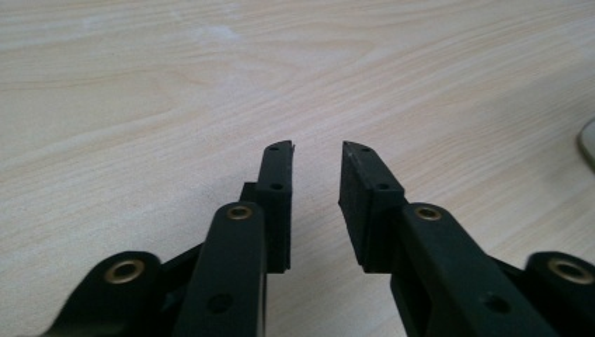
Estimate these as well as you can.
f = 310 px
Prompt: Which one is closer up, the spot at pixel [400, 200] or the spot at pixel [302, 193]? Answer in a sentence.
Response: Between the spot at pixel [400, 200] and the spot at pixel [302, 193], the one more in the foreground is the spot at pixel [400, 200].

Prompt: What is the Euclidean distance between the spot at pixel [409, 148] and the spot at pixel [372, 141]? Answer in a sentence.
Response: In the real scene, the spot at pixel [409, 148] and the spot at pixel [372, 141] are separated by 20 mm, point to point.

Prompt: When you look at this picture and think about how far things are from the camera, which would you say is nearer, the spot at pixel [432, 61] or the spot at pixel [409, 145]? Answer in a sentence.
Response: Comparing the spot at pixel [432, 61] with the spot at pixel [409, 145], the nearer to the camera is the spot at pixel [409, 145].

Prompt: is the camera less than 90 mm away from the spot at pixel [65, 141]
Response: No

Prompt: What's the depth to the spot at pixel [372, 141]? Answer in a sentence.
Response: The spot at pixel [372, 141] has a depth from the camera of 156 mm.

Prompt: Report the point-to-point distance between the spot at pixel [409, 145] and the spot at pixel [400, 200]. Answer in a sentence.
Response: The estimated distance from the spot at pixel [400, 200] to the spot at pixel [409, 145] is 88 mm.

